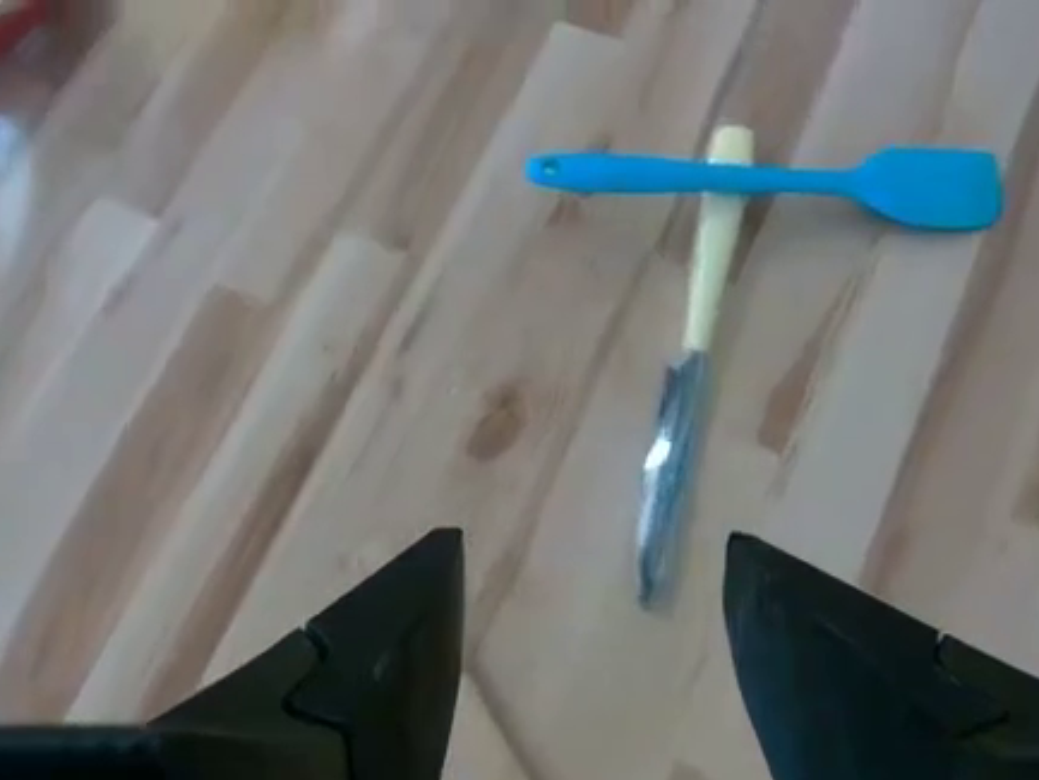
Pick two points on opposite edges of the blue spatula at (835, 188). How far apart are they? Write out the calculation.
Real span ≈ 19.7 cm
Opposite edges: (553, 188), (1001, 188)
Apparent span = 1001 − 553 = 448 px
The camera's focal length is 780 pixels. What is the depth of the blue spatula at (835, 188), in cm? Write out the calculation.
Distance = focal length × real span / apparent span = 780 × 19.7 / 448 = 34.3 cm
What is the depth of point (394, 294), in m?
0.354
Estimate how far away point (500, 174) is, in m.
0.365
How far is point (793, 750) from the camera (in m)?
0.084
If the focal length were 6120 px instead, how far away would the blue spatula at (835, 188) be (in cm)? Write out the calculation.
Distance = focal length × real span / apparent span = 6120 × 19.7 / 448 = 269.1 cm
